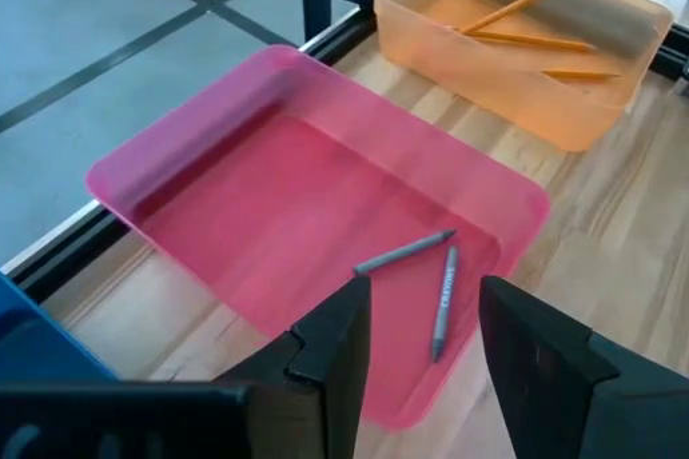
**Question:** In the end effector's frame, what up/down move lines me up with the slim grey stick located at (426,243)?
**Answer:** 75 mm down

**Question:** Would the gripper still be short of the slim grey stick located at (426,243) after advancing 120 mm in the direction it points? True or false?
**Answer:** True

